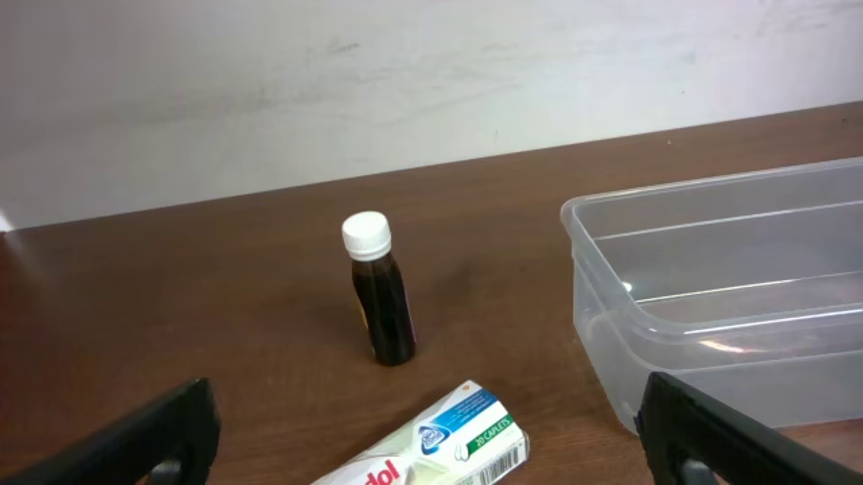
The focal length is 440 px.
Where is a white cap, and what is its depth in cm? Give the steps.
Location: (367, 236)
Edge pixels: (361, 214), (372, 259)
Apparent span = sqrt((372 - 361)^2 + (259 - 214)^2) = 46 px
True span: about 3.1 cm
Distance = focal length * true span / apparent span = 440 * 3.1 / 46 = 29.7 cm
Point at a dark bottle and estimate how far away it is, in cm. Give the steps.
Location: (379, 284)
Edge pixels: (357, 294), (402, 282)
Apparent span = sqrt((402 - 357)^2 + (294 - 282)^2) = 47 px
True span: about 3.0 cm
Distance = focal length * true span / apparent span = 440 * 3.0 / 47 = 28.1 cm
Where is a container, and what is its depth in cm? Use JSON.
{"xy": [718, 260], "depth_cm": 32.6}
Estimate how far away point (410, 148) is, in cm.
62.0
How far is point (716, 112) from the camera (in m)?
0.63
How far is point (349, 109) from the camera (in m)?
0.58
